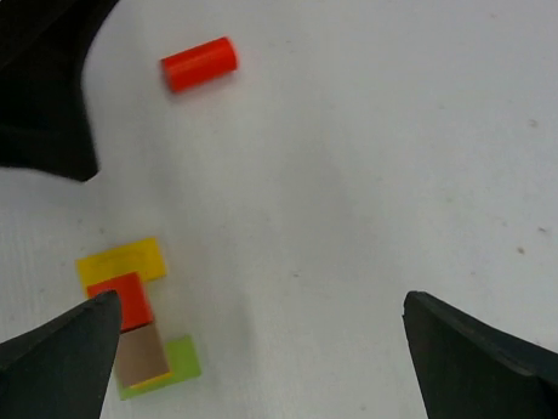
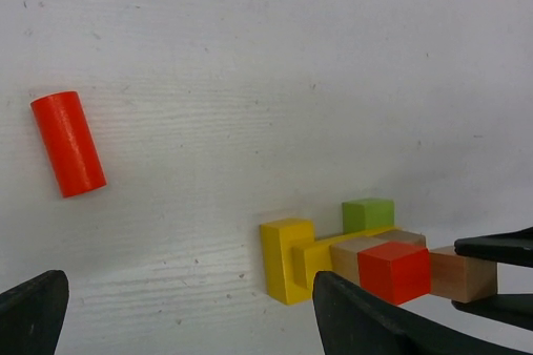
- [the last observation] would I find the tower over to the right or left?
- right
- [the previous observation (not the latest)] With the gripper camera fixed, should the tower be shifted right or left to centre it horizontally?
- right
